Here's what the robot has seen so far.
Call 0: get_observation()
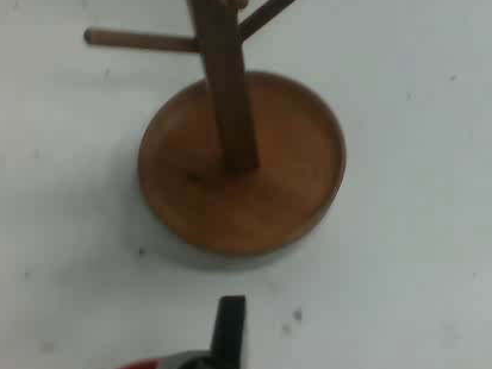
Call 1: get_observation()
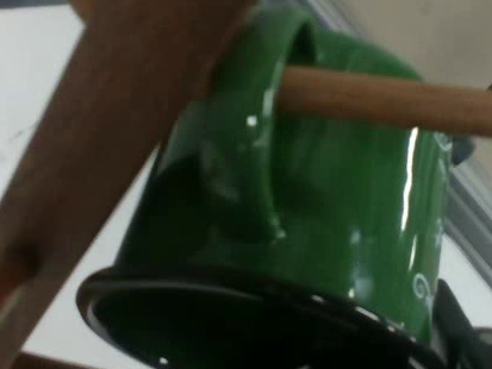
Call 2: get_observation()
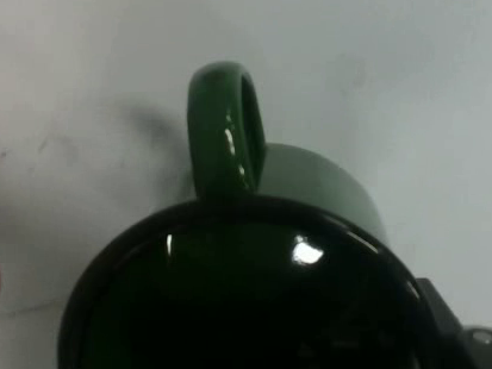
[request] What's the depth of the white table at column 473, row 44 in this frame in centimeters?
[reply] Roughly 27.6 centimetres.
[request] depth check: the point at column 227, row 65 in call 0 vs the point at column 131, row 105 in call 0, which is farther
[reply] The point at column 131, row 105 in call 0.
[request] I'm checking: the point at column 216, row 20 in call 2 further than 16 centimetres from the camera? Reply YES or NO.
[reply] YES.
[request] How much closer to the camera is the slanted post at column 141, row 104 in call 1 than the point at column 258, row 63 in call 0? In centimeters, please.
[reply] 44.0 centimetres.
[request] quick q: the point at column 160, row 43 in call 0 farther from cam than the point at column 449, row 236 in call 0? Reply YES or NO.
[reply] NO.
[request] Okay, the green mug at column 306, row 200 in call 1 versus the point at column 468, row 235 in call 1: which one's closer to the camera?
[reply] The green mug at column 306, row 200 in call 1.
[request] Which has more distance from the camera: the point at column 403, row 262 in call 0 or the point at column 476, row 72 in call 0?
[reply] The point at column 476, row 72 in call 0.
